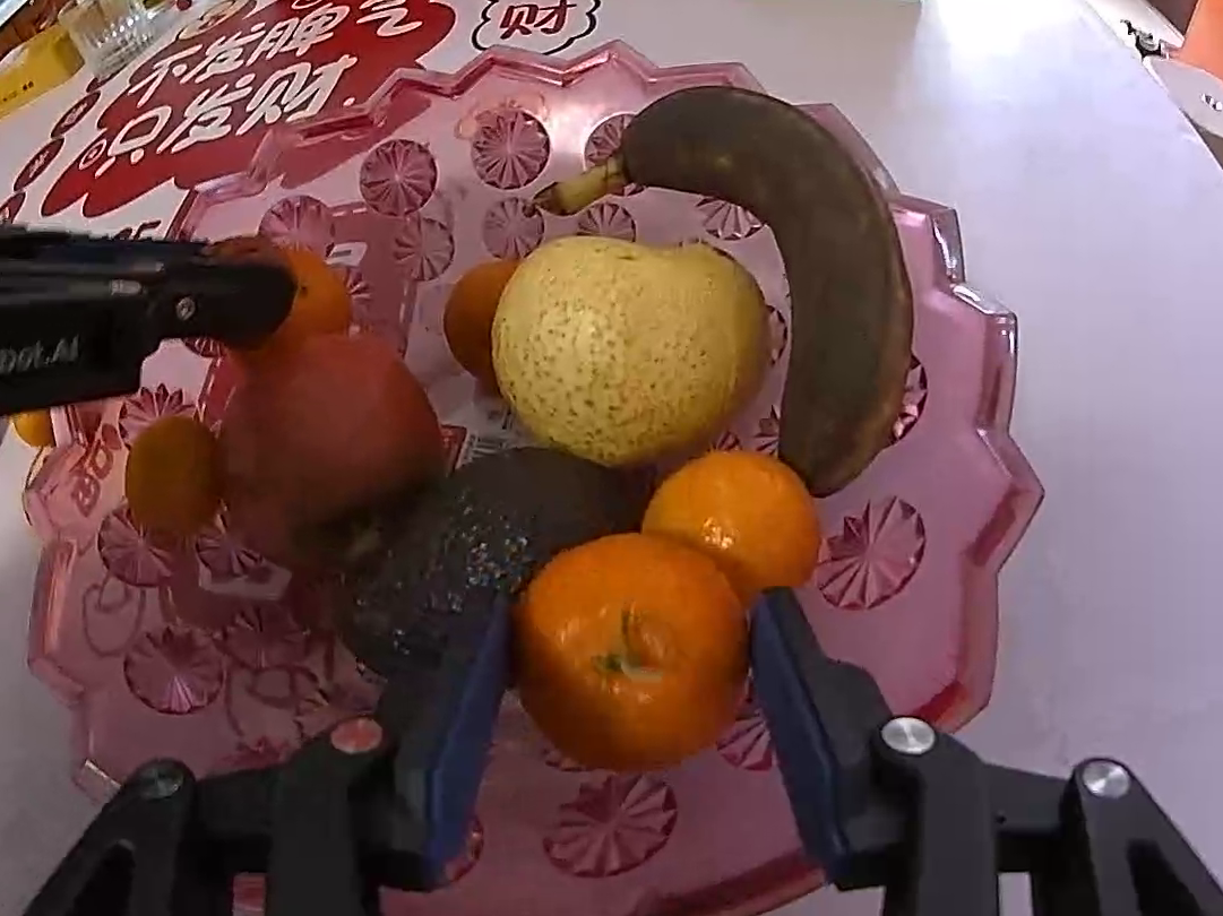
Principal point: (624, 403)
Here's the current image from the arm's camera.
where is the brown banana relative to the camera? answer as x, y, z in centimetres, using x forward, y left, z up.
(16.3, -4.4, 4.1)
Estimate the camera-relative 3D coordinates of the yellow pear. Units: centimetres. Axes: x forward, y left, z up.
(15.1, 0.3, 1.7)
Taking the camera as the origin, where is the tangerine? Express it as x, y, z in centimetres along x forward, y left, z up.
(10.7, 0.0, -3.5)
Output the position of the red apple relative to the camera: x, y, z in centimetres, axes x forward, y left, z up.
(16.0, 7.3, 0.0)
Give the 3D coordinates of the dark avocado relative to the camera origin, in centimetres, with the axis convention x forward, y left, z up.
(14.7, 3.0, -2.8)
